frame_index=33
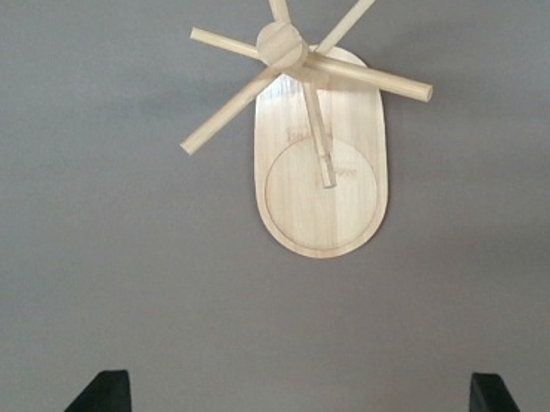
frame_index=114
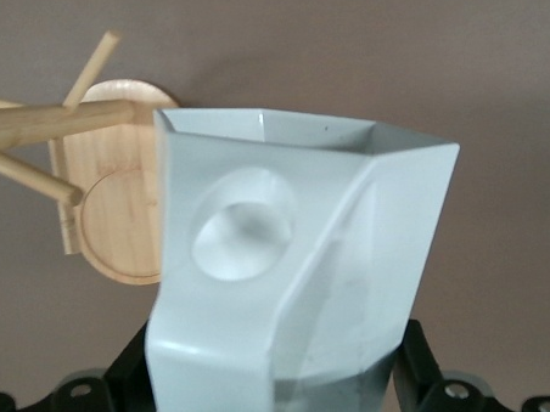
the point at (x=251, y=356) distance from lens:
0.094m
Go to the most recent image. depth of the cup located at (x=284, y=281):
0.100m
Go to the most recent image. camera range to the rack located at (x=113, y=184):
0.502m
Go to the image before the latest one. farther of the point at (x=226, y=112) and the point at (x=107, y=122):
the point at (x=107, y=122)
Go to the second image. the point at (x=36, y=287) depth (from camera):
0.548m
